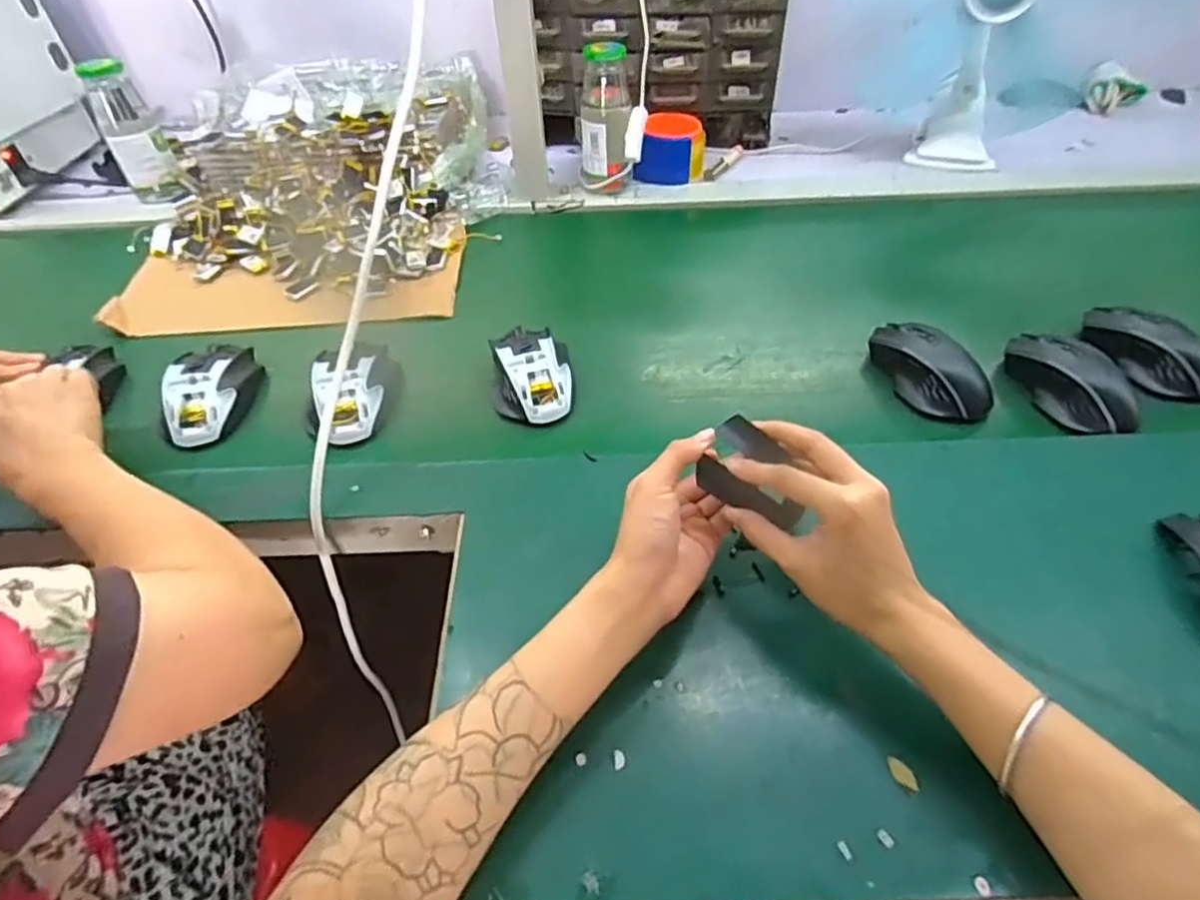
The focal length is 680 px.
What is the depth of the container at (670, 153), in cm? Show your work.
Opposite edges: (668, 111), (668, 186)
Actual span ~ 9.8 cm
Span in pixels = 186 - 111 = 75 px
Depth = focal length * actual span / span in pixels = 680 * 9.8 / 75 = 88.9 cm
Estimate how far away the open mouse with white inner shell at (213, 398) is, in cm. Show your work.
Opposite edges: (160, 385), (265, 385)
Actual span ~ 9.4 cm
Span in pixels = 265 - 160 = 105 px
Depth = focal length * actual span / span in pixels = 680 * 9.4 / 105 = 60.9 cm
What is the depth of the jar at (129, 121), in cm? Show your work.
Opposite edges: (94, 59), (168, 200)
Actual span ~ 19.9 cm
Span in pixels = sqrt((168 - 94)**2 + (200 - 59)**2) = 159 px
Depth = focal length * actual span / span in pixels = 680 * 19.9 / 159 = 85.1 cm
